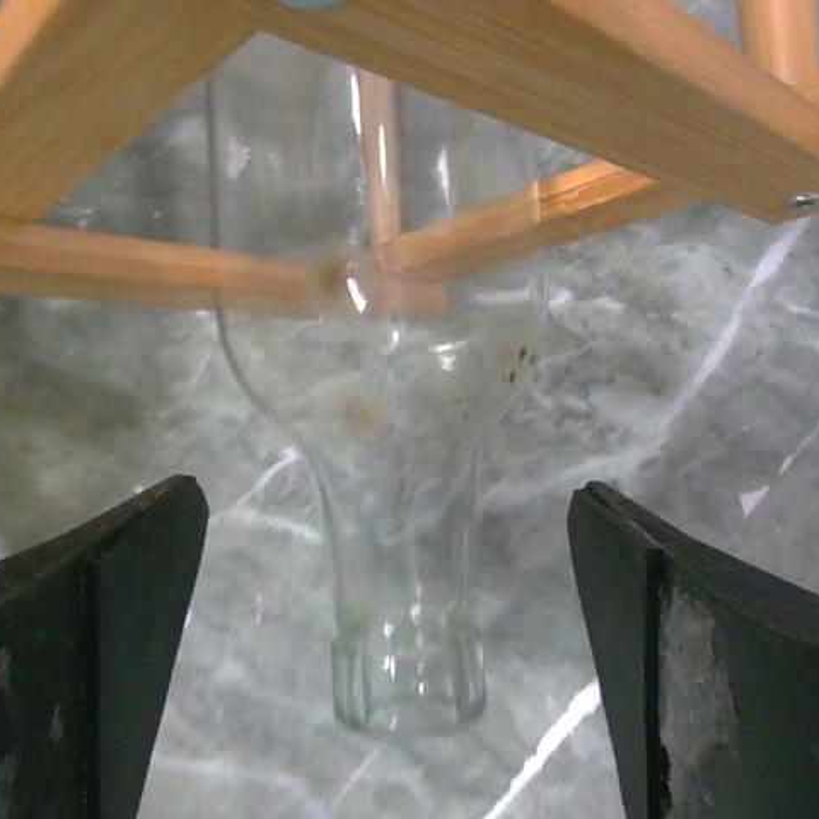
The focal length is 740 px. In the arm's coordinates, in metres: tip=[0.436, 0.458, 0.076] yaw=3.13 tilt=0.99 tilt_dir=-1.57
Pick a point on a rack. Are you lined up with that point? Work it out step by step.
Rack: pixel (755, 128)
Where the gripper would land, going straight down: (401, 498)
Gap right in the picture ≈ 0.053 m
Gap up in the picture ≈ 0.049 m
Picture right, in the arm's axes = (cos(yaw), sin(yaw)) = (cos(3.13), sin(3.13)) = (-1.000, 0.012)
Picture up, in the arm's axes = (-sin(yaw), cos(yaw)) = (-0.012, -1.000)
Move = gap right × picture right + gap up × picture up = 0.053 × (-1.000, 0.012) + 0.049 × (-0.012, -1.000) = (-0.054, -0.048) m
Target = tip + move = (0.436, 0.458) + (-0.054, -0.048) = (0.382, 0.410) m
Length of the move = √((-0.054)² + (-0.048)²) = 0.072 m
Lined up (within 0.02 m)? 0.072 ≥ 0.02, so no
